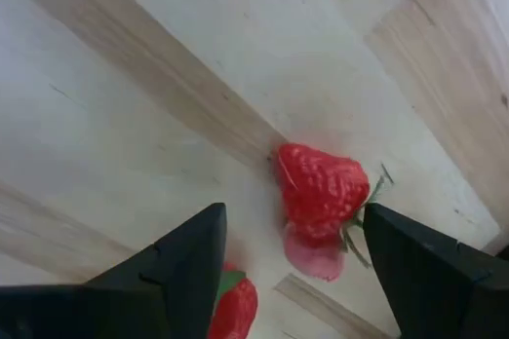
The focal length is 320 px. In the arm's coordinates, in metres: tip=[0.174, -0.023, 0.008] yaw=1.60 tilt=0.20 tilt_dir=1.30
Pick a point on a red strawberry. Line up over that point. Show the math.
Red strawberry: at (322, 188)
Going straight down, the gripper lands at: (304, 217)
Offset right in the picture ~ 0.005 m
Offset up in the picture ~ 0.012 m
Picture right, in the arm's axes = (cos(yaw), sin(yaw)) = (cos(1.60), sin(1.60)) = (-0.029, 1.000)
Picture up, in the arm's axes = (-sin(yaw), cos(yaw)) = (-1.000, -0.029)
Move = offset right * picture right + offset up * picture up = 0.005 * (-0.029, 1.000) + 0.012 * (-1.000, -0.029) = (-0.012, 0.005) m
Target = tip + move = (0.174, -0.023) + (-0.012, 0.005) = (0.162, -0.018) m
Length of the move = sqrt((-0.012)**2 + 0.005**2) = 0.013 m
Already lined up (within 0.02 m)? 0.013 < 0.02, so yes
